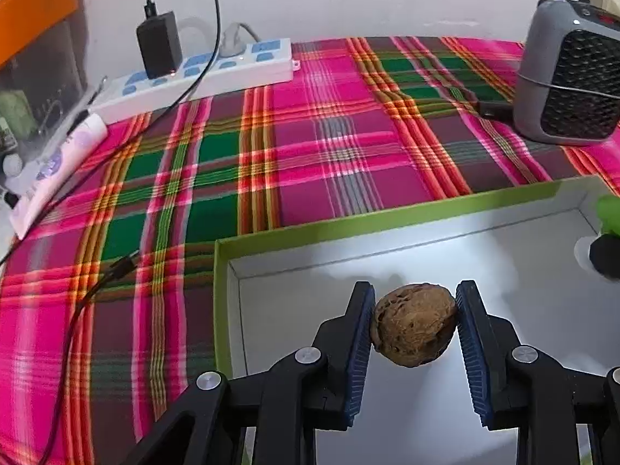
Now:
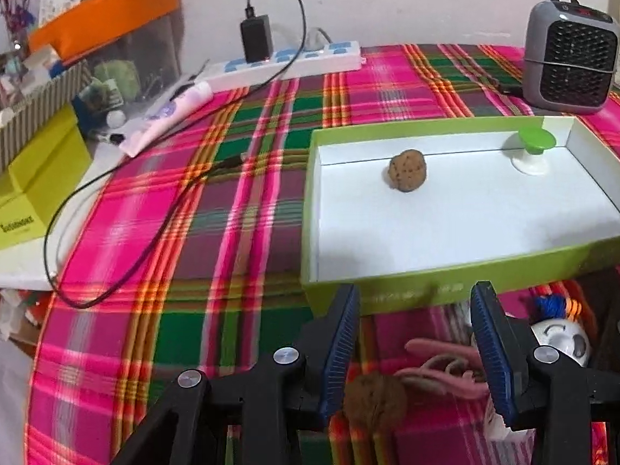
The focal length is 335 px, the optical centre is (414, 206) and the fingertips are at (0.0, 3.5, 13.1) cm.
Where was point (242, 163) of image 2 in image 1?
[134, 268]
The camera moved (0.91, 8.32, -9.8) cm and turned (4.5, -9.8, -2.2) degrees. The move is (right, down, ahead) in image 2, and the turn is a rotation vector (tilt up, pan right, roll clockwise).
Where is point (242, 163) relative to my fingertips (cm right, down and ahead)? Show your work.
In image 1: (134, 268)
Lens distortion: too large to triangulate
Depth by eye ≈ 27.2 cm
Right of the camera ≈ -15.6 cm
Down from the camera ≈ -3.9 cm
Offset = (right, down, depth) - fingertips = (-15.6, -3.9, 27.2) - (0.0, 3.5, 13.1) = (-15.6, -7.4, 14.1) cm
Between the fingers? no
